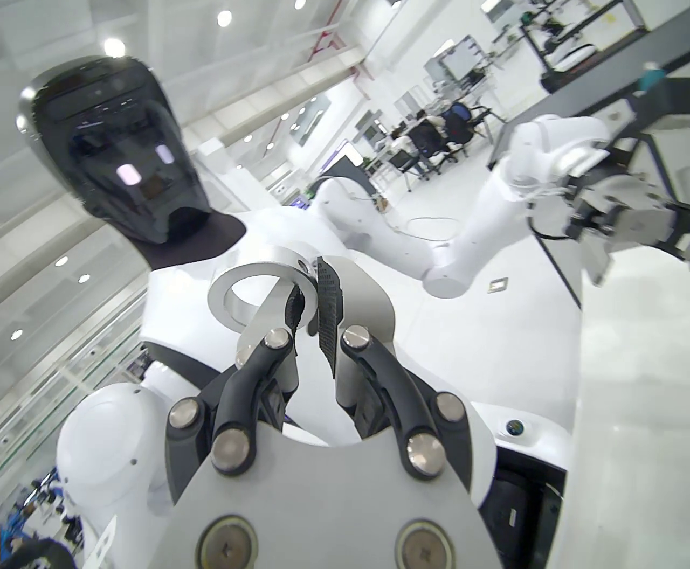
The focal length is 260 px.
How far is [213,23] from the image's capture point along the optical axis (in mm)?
3423

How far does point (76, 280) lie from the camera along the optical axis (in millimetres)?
4305

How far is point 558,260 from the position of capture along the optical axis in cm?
97.8

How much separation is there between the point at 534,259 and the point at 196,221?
191.2 centimetres

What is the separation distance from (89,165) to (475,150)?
413.2cm

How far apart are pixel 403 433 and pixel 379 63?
7016mm

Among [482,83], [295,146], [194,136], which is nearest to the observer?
[482,83]

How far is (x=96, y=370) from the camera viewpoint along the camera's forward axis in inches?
182.33

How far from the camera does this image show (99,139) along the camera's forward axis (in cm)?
26.8

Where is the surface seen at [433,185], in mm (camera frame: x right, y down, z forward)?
(1490, -1325, 3742)

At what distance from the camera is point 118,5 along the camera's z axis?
2439 millimetres

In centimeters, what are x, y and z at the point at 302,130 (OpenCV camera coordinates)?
(-71.6, -346.8, 613.8)

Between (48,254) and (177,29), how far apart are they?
345.5cm

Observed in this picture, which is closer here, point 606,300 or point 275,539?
point 275,539

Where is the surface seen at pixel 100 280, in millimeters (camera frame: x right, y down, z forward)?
(-4317, 112, 4709)

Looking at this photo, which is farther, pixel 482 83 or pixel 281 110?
pixel 281 110

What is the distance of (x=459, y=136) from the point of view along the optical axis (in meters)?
2.908

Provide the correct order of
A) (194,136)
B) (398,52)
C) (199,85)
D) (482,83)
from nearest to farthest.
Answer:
(482,83)
(199,85)
(194,136)
(398,52)

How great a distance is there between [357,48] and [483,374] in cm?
719.1

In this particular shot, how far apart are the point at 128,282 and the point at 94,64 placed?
19.309 ft

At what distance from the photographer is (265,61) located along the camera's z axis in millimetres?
4681

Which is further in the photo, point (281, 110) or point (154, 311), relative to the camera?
point (281, 110)

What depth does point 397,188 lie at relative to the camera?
15.016 ft
